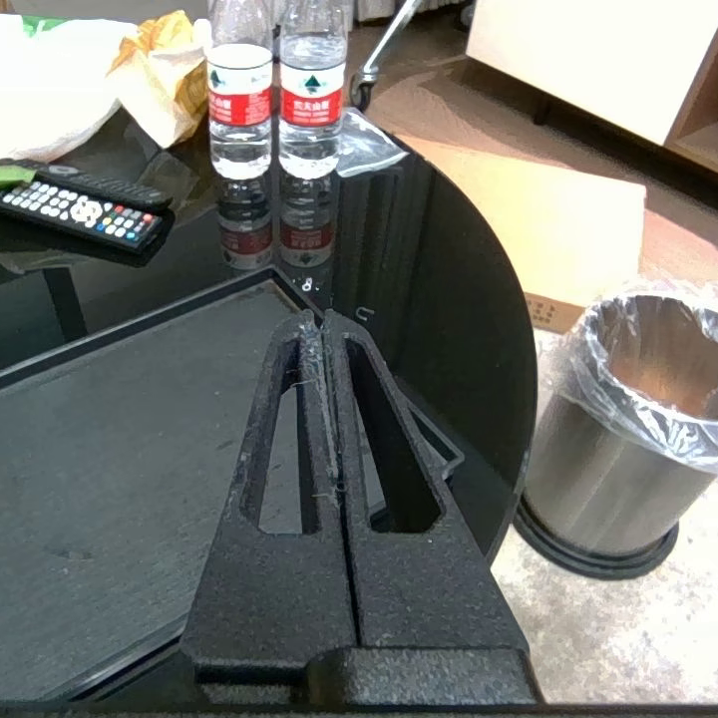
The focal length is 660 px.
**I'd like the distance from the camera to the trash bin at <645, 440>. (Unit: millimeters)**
622 mm or so.

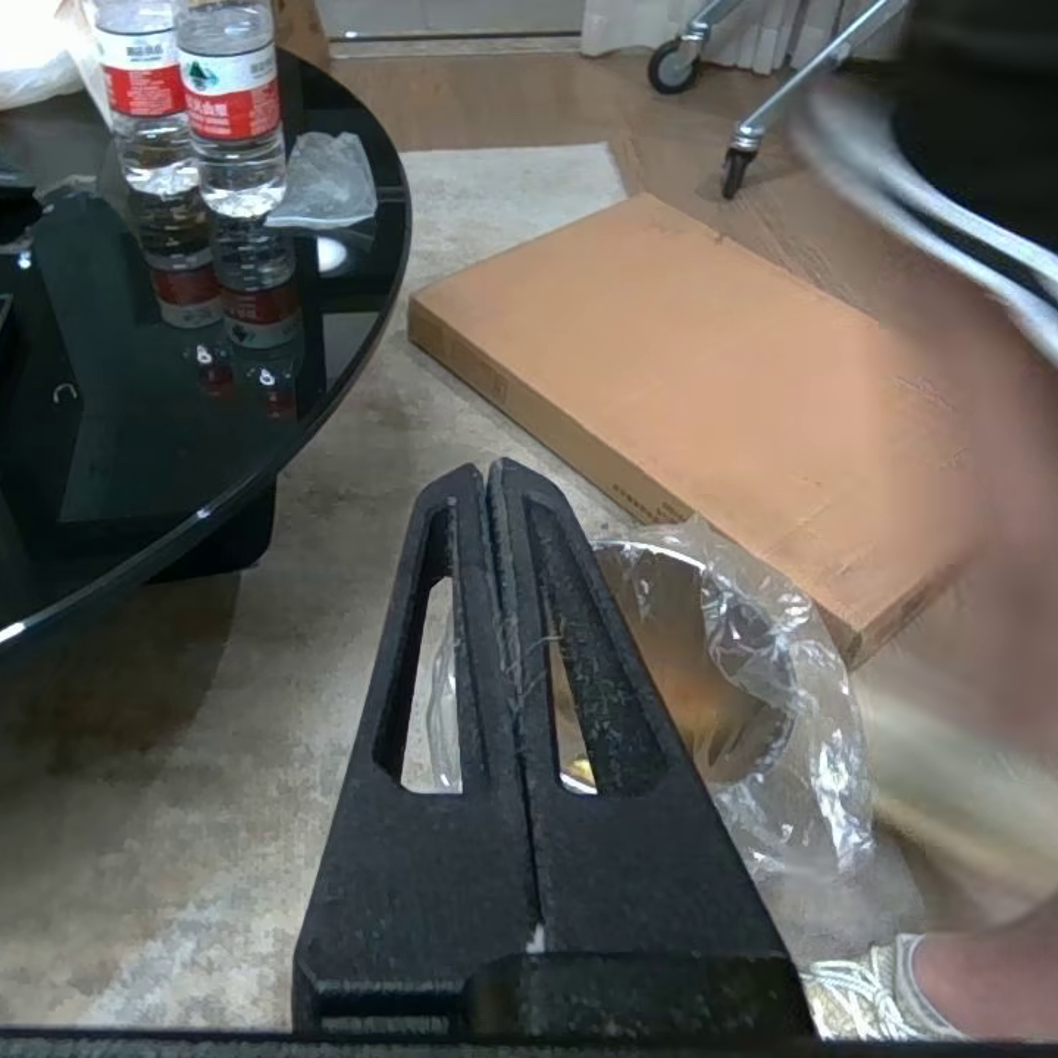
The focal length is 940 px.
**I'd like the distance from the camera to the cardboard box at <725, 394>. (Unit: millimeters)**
1118 mm or so.

